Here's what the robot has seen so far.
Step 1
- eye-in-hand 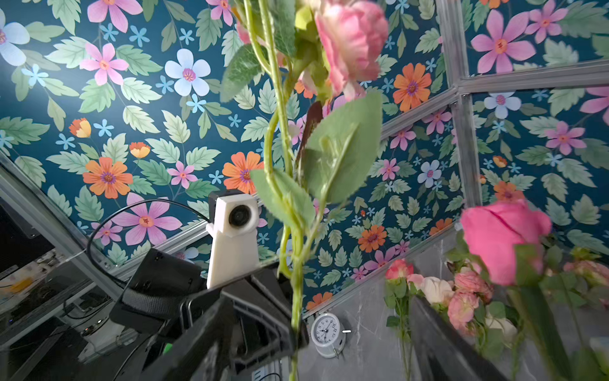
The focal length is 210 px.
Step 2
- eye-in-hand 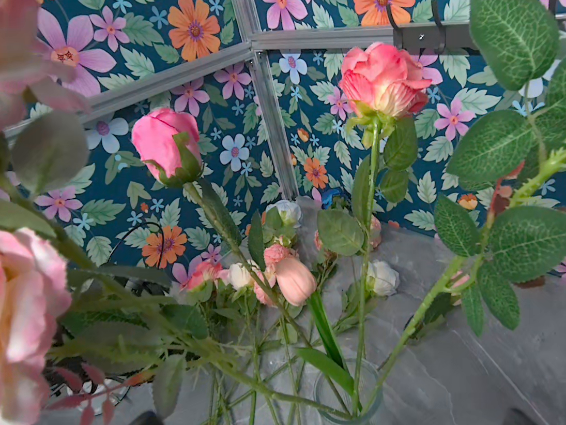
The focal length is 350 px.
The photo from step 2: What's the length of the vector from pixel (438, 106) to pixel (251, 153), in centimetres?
50.6cm
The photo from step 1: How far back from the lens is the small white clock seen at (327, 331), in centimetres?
55.3cm
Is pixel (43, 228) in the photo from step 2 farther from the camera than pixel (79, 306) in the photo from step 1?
nope
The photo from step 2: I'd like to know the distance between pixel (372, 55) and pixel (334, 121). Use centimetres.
54.5cm
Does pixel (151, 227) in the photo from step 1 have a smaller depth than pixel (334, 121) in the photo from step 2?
yep
